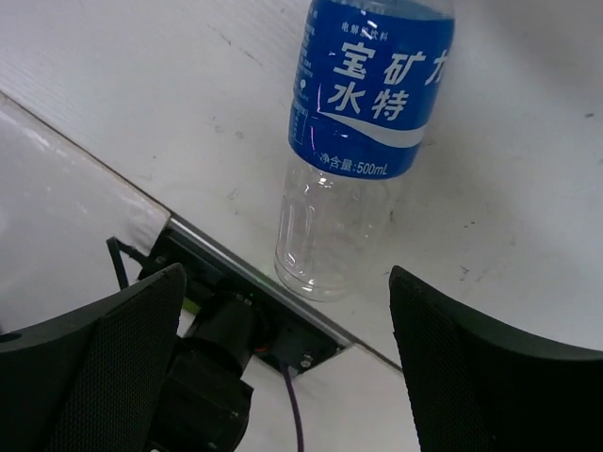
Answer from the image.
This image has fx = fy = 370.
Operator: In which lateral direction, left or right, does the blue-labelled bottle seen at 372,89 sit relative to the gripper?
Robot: Right, no doubt.
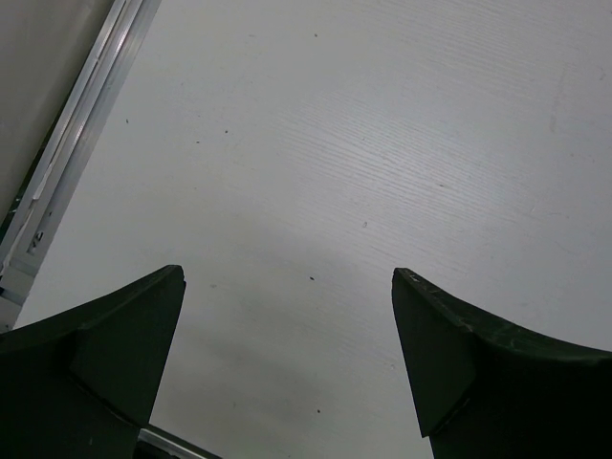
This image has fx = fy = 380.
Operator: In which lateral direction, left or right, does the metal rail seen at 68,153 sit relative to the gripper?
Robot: Left, no doubt.
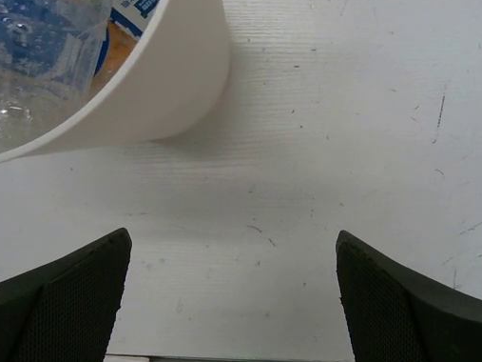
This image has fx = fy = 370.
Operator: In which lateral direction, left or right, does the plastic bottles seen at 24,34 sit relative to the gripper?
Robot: Left, no doubt.
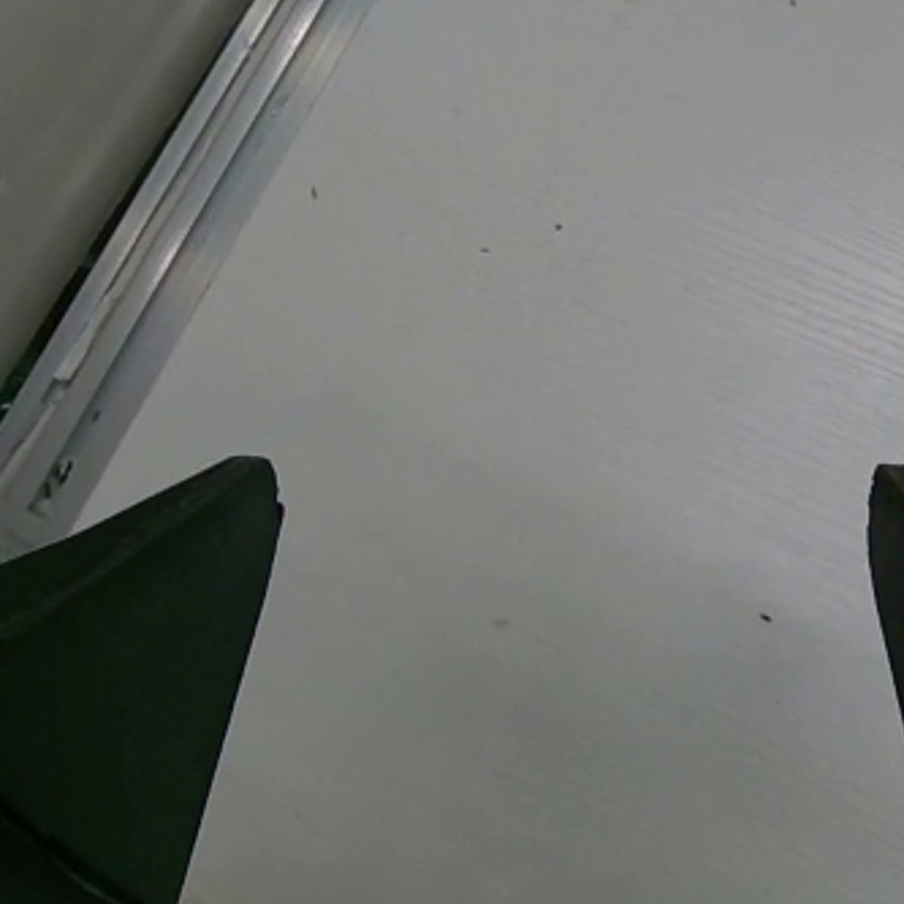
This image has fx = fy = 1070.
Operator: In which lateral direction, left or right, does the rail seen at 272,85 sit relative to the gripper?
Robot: Left, no doubt.
